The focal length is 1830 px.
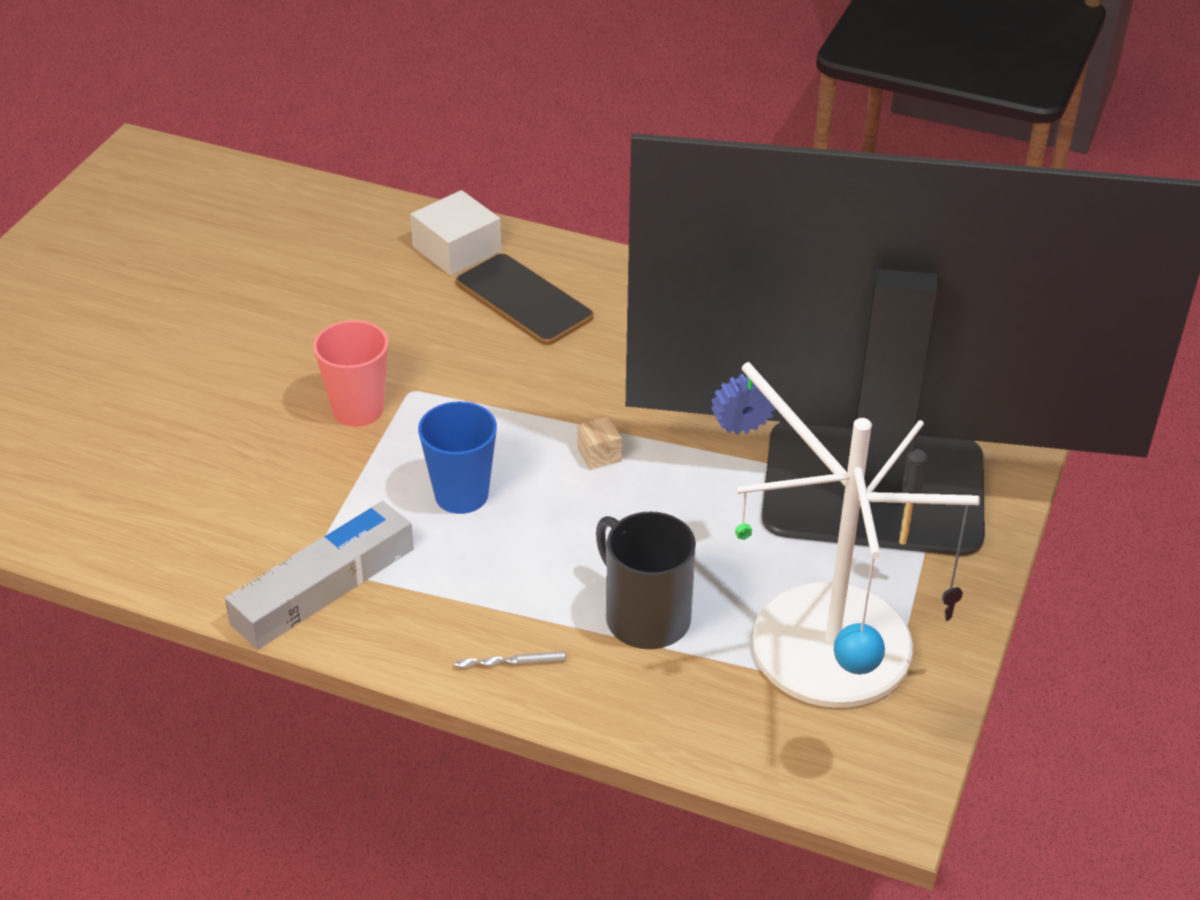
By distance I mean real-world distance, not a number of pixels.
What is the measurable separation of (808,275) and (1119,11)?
2.19 metres

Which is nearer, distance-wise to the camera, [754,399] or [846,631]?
[846,631]

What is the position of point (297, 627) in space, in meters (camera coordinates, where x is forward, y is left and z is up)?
(1.720, 0.284, -0.167)

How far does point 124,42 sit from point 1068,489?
2344 millimetres

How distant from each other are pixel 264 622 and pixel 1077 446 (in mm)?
796

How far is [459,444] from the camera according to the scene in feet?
6.05

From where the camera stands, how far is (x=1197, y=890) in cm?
249.4

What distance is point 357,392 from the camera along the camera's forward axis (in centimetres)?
188.7

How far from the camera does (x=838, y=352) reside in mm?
1745

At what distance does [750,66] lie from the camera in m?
4.06

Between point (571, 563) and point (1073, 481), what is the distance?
60.77 inches

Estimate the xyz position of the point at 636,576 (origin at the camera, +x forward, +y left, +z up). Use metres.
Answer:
(1.639, -0.033, -0.113)

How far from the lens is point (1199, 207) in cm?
158.2

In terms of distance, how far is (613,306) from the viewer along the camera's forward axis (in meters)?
2.08

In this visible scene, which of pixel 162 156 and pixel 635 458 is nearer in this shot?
pixel 635 458

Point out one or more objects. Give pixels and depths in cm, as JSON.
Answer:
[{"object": "phone", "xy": [524, 299], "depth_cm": 207.5}, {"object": "cup", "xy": [459, 454], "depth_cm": 176.1}]

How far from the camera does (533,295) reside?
2080 mm

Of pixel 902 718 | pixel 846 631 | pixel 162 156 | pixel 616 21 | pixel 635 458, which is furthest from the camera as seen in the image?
pixel 616 21
